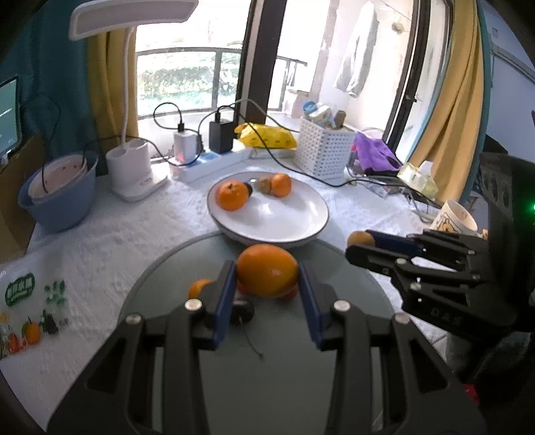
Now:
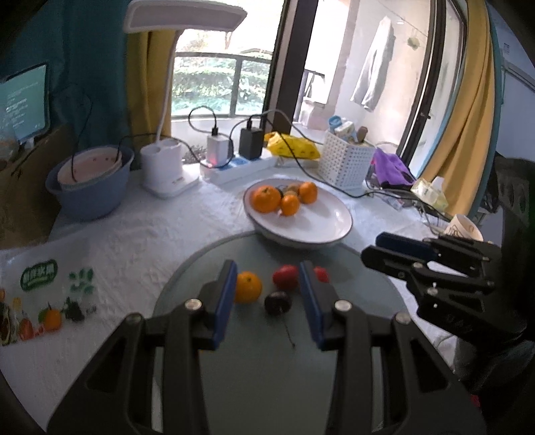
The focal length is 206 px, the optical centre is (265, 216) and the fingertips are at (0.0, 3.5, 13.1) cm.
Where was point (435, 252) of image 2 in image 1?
[420, 248]
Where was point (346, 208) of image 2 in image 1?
[323, 200]
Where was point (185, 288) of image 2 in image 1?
[149, 296]
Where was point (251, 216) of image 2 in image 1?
[213, 216]
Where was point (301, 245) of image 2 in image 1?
[269, 245]
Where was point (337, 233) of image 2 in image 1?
[310, 229]
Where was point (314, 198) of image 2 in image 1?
[288, 191]
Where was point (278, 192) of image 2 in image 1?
[245, 188]
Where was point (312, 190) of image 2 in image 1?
[286, 182]
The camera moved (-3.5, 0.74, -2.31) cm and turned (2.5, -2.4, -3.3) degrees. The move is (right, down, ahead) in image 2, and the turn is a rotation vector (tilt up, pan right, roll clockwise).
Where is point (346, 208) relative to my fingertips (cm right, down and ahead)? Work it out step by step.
Same point in image 1: (323, 200)
Lens distortion: too large to triangulate
Depth ~ 33.6 cm
Right of the camera ~ 14.0 cm
Down from the camera ~ -1.3 cm
Offset = (right, down, depth) - fingertips = (14.0, -1.3, 33.6) - (0.0, 3.5, 13.1) = (14.0, -4.8, 20.5) cm
Between the fingers? no
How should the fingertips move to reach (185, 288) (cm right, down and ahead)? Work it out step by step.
Same point in image 1: (149, 296)
Lens distortion: too large to triangulate
Depth ~ 20.5 cm
Right of the camera ~ -8.9 cm
Down from the camera ~ 8.0 cm
Offset = (right, down, depth) - fingertips = (-8.9, 8.0, 20.5) - (0.0, 3.5, 13.1) = (-8.9, 4.5, 7.4) cm
Between the fingers? no
